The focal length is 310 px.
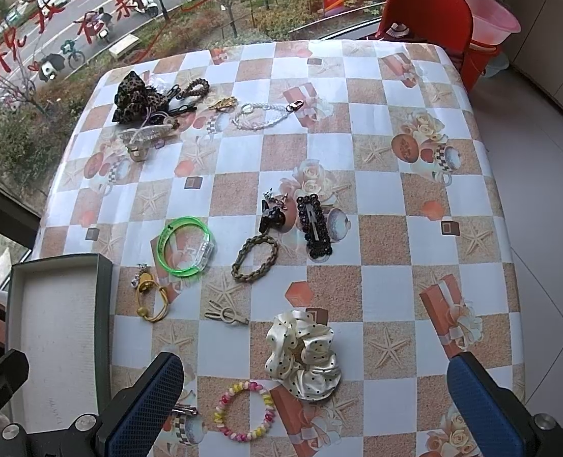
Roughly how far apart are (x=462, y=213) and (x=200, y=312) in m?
0.362

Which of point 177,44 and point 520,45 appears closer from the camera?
point 520,45

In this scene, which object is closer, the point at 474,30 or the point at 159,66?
the point at 159,66

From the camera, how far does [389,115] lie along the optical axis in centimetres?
44.9

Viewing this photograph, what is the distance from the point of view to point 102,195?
44.6cm

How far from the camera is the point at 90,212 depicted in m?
0.436

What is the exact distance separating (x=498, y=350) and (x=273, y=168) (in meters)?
0.381

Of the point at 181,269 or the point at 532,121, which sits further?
the point at 532,121

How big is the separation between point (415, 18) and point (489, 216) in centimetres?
90.2

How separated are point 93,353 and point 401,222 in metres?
0.424

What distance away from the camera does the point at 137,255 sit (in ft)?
1.308

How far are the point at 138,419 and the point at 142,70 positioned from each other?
69.0 cm

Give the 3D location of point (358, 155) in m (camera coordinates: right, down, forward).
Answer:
(0.105, -0.104, 0.424)

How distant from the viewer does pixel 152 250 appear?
0.399 meters

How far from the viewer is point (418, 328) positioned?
0.323 meters

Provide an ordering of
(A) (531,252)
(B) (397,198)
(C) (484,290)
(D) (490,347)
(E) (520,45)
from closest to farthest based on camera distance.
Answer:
(D) (490,347)
(C) (484,290)
(B) (397,198)
(A) (531,252)
(E) (520,45)

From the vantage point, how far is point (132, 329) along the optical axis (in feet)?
1.180

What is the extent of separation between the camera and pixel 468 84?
1089 millimetres

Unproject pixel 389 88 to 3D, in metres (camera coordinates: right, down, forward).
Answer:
(0.176, -0.244, 0.475)

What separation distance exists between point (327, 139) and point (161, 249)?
0.907 feet

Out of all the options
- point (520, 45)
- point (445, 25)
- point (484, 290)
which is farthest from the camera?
point (520, 45)

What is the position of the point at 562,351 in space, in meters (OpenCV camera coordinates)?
(1.028, 0.421, 0.733)

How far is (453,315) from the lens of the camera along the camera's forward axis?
12.66 inches
